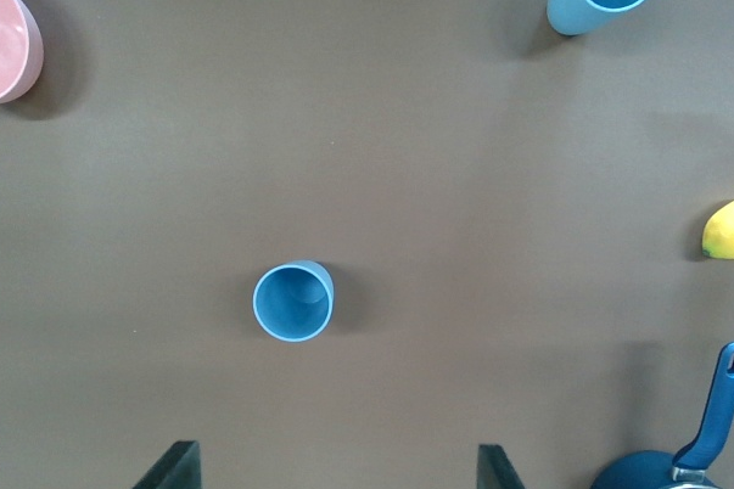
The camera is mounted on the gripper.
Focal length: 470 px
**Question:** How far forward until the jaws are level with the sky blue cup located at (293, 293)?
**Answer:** About 0.405 m

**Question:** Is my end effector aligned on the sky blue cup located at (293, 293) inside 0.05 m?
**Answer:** Nope

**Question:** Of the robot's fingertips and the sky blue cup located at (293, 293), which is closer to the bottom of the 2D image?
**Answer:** The robot's fingertips

